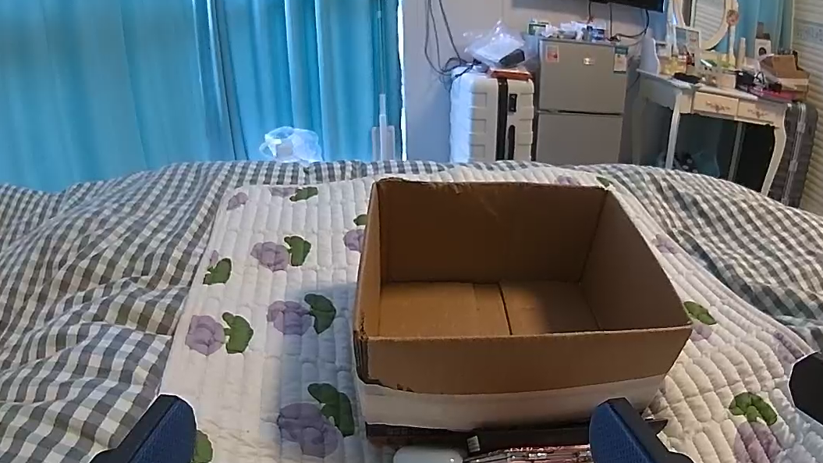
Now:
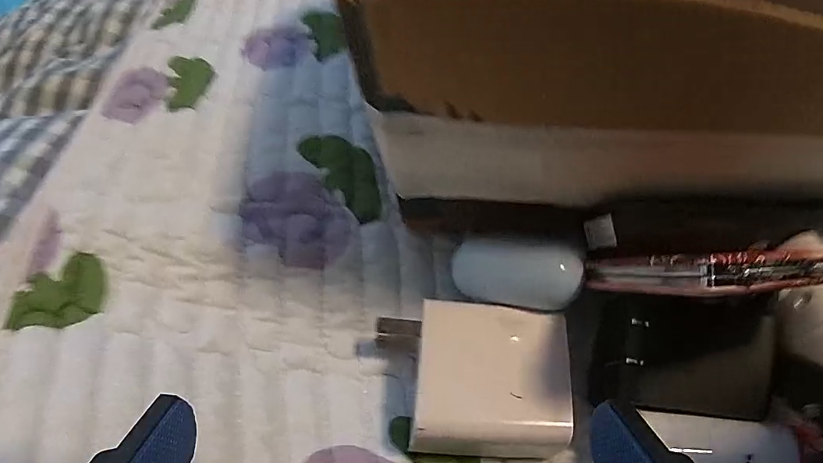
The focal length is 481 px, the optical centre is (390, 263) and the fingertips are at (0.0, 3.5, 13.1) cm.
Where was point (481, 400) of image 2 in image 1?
out of view
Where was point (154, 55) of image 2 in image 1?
[210, 307]
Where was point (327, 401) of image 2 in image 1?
out of view
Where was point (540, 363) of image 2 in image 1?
out of view
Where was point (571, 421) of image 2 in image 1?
out of view
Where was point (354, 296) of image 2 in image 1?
out of view
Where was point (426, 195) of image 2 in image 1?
[381, 423]
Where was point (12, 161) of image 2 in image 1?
[134, 361]
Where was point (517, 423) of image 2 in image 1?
out of view
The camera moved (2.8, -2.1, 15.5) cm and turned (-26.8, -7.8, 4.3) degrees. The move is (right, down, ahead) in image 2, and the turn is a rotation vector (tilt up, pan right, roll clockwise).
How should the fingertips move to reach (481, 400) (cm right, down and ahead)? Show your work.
Match in image 1: out of view, so can't triangulate
Estimated depth ≈ 14.0 cm
Right of the camera ≈ 2.8 cm
Down from the camera ≈ 4.1 cm
Offset = (right, down, depth) − fingertips = (2.8, 4.1, 14.0) − (0.0, 3.5, 13.1) = (2.8, 0.6, 0.9) cm
Would closing now pinch that exact spot? maybe
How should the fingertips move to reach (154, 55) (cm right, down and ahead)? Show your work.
Match in image 1: (210, 307)
Lens distortion: too large to triangulate
Estimated depth ≈ 22.9 cm
Right of the camera ≈ -13.3 cm
Down from the camera ≈ -11.7 cm
Offset = (right, down, depth) − fingertips = (-13.3, -11.7, 22.9) − (0.0, 3.5, 13.1) = (-13.3, -15.2, 9.8) cm
Would closing now pinch that exact spot? no
